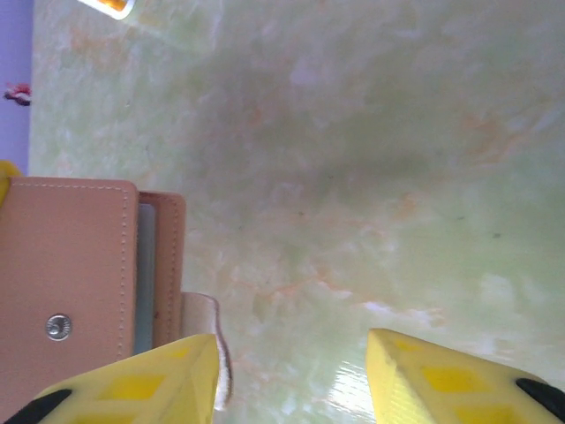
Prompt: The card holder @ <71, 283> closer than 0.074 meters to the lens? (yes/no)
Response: No.

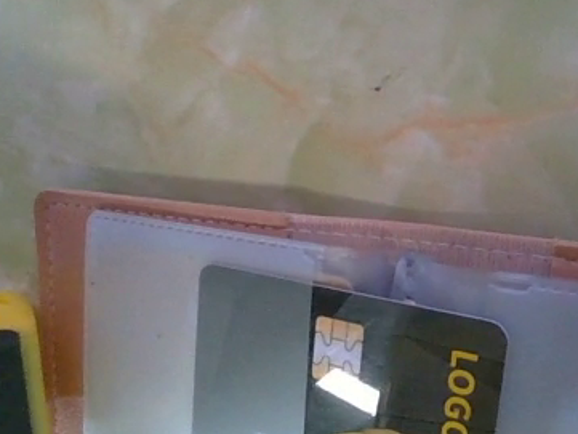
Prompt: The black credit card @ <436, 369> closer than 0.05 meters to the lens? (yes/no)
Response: No.

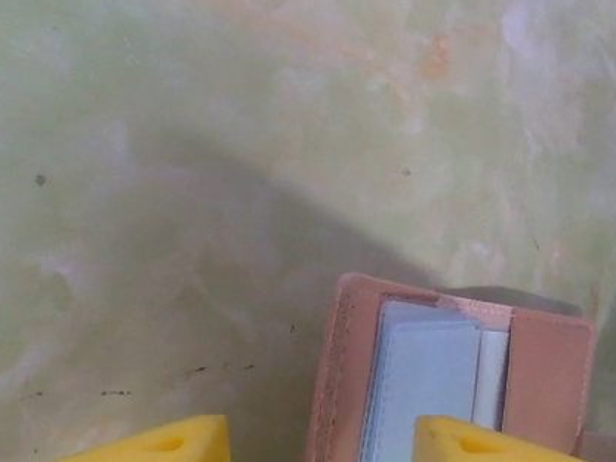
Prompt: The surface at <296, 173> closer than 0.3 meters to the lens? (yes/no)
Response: Yes.

